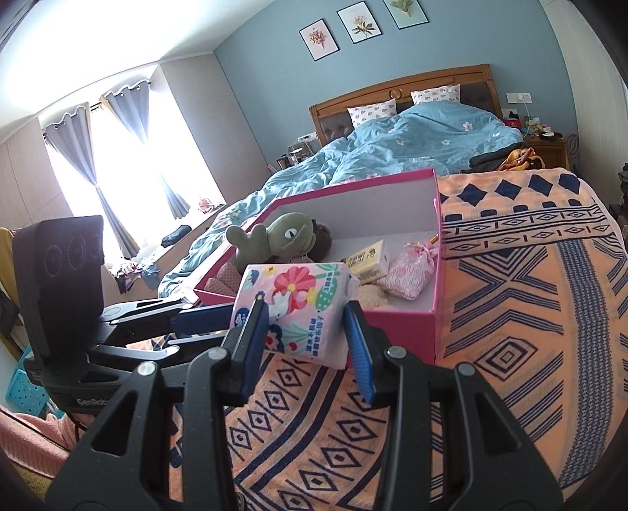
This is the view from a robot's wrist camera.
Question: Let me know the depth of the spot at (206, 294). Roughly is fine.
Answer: 27 cm

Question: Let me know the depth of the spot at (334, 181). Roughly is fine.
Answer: 94 cm

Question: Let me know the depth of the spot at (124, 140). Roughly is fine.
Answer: 180 cm

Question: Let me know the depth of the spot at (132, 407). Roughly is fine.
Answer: 5 cm

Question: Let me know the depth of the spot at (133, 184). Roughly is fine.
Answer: 195 cm

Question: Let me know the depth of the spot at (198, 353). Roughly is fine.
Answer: 11 cm

